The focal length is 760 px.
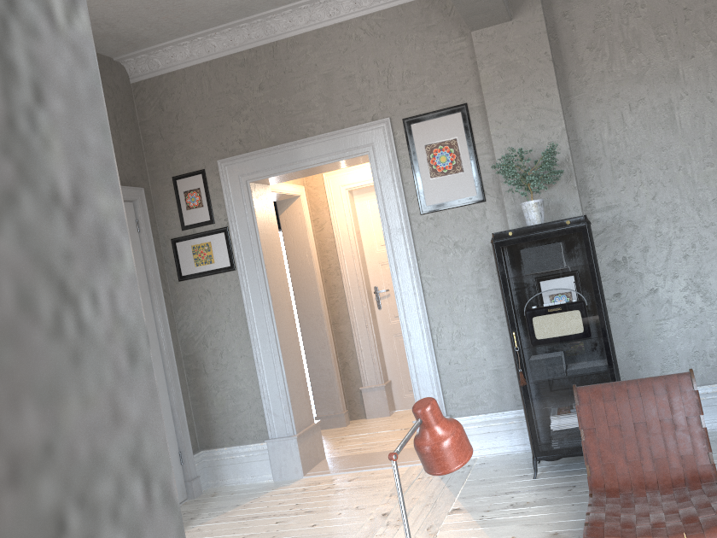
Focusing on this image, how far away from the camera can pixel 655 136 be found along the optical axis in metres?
4.71

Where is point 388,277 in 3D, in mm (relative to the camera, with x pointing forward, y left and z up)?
(7342, -295, -78)

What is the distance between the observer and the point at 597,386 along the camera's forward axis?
327 centimetres

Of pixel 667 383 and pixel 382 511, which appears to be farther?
pixel 382 511

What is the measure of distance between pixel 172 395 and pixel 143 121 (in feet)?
6.85

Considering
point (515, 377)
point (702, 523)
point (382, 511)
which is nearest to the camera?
point (702, 523)

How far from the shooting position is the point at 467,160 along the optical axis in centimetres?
507

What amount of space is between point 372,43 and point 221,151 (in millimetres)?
1374

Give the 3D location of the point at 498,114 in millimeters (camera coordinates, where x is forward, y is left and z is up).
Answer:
(4806, -894, 992)

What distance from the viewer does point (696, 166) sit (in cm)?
465

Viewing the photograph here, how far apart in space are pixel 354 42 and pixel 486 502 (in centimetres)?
317

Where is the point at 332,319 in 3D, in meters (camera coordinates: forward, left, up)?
(7.36, 0.25, -0.49)

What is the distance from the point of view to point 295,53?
17.8 ft

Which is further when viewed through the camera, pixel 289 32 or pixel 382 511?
pixel 289 32

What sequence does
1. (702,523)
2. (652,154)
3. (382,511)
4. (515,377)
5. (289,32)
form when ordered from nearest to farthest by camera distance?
(702,523) < (382,511) < (652,154) < (515,377) < (289,32)

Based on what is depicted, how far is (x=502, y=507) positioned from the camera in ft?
13.3

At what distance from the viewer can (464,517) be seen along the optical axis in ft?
13.1

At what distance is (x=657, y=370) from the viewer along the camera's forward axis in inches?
188

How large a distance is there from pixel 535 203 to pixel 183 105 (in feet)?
9.23

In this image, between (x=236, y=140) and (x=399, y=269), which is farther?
(x=236, y=140)

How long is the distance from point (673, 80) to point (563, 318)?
1.69m

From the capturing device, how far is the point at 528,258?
14.4ft

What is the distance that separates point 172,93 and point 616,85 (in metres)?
3.20
